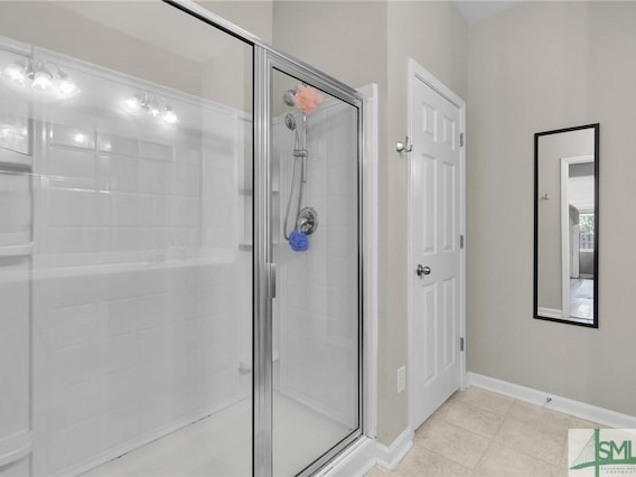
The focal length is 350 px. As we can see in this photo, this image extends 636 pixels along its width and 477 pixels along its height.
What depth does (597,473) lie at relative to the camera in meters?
1.64

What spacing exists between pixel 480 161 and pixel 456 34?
0.88 metres

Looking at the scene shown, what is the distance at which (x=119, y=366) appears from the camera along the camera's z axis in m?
1.38

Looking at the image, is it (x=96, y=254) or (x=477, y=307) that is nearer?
(x=96, y=254)

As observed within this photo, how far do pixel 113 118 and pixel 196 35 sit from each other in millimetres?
445

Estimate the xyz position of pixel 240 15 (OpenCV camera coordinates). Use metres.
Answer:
(-0.47, -1.34, 2.11)

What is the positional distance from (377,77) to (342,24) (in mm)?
411

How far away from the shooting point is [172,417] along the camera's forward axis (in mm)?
1511

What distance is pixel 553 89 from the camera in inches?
85.7

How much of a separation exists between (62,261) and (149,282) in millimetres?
306

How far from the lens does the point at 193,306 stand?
1.50 metres

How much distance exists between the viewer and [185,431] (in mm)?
1518

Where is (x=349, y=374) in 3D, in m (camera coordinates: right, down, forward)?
(0.16, 0.68, 1.75)

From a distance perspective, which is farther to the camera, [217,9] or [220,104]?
[217,9]

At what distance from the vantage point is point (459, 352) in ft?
8.01

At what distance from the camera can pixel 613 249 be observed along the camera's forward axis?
199 centimetres

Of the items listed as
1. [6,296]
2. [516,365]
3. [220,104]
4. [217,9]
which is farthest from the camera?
[516,365]

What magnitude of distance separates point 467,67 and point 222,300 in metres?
2.36

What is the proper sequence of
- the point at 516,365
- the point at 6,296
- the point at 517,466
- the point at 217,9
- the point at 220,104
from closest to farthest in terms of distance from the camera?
the point at 6,296 → the point at 220,104 → the point at 517,466 → the point at 217,9 → the point at 516,365

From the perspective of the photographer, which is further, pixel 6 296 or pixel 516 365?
pixel 516 365

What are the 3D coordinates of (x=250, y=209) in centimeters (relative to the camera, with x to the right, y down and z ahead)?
(-25, -11, 131)

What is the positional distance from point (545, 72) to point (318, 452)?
101 inches

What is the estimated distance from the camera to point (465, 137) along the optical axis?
97.5 inches
